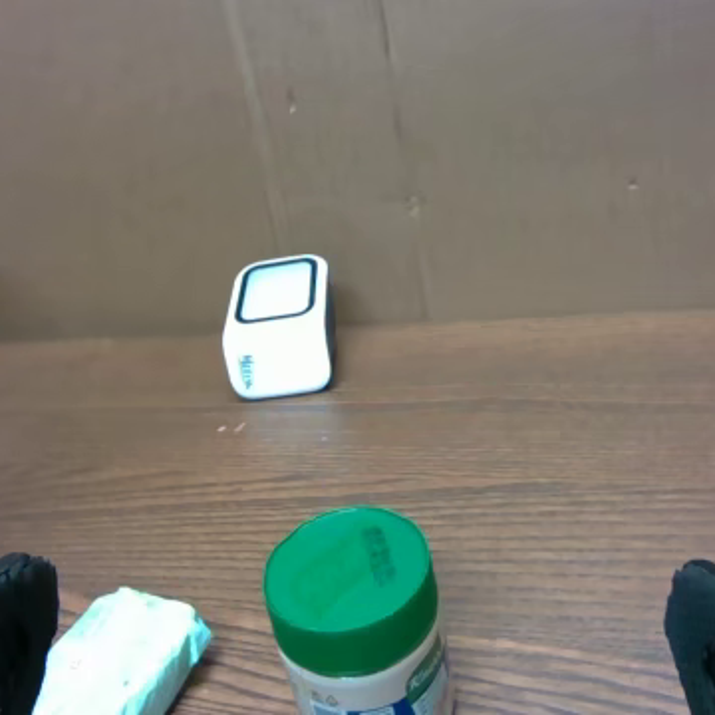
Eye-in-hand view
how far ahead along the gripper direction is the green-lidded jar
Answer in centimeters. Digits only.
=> 11.3
